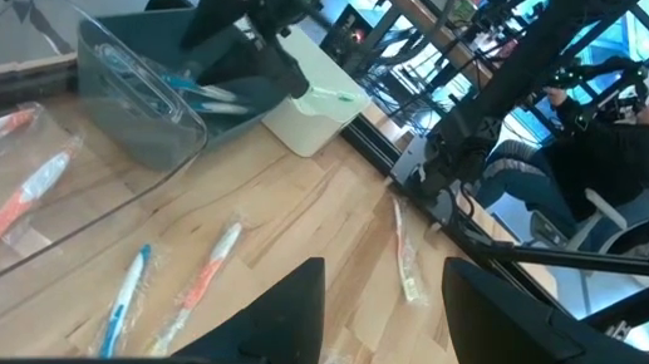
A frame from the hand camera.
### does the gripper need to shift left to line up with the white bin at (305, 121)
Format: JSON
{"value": true}

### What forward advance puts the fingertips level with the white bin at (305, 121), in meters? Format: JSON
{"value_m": 0.430}

